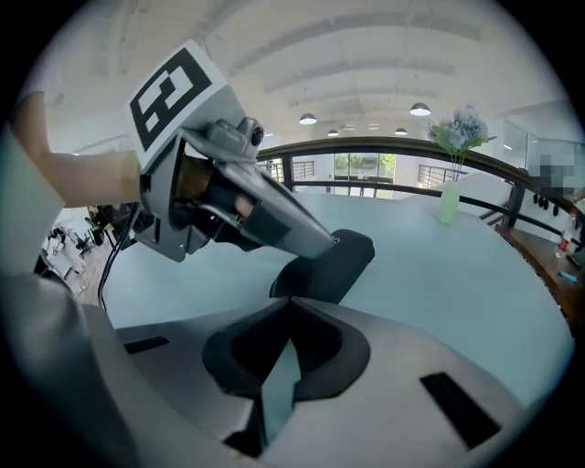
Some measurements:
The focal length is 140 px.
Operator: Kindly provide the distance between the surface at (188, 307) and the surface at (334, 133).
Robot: 6.739 meters
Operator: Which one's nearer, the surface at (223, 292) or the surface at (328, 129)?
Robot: the surface at (223, 292)
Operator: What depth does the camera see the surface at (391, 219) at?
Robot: 0.333 meters
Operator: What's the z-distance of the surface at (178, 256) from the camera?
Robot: 0.115 meters
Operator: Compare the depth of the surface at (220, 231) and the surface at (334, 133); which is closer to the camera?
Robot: the surface at (220, 231)
